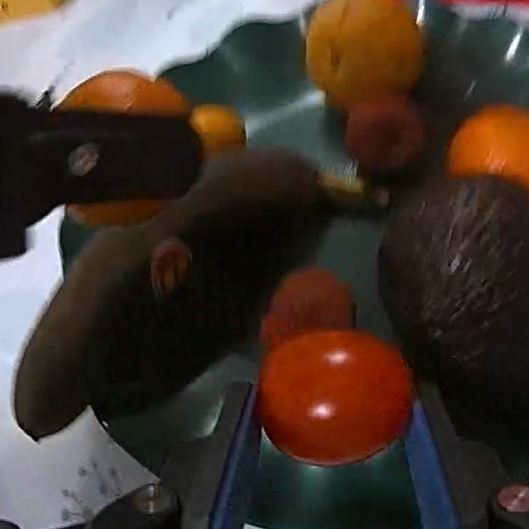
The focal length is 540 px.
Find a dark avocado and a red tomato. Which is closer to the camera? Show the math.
Dark avocado: pixel (477, 261), depth ≈ 13.3 cm
Red tomato: pixel (331, 392), depth ≈ 11.1 cm
Compare the depths: 11.1 < 13.3
Answer: red tomato
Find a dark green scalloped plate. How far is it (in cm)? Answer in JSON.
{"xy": [477, 60], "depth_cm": 22.9}
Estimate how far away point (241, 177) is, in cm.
18.8
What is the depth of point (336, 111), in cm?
23.8
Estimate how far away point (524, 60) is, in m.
0.219
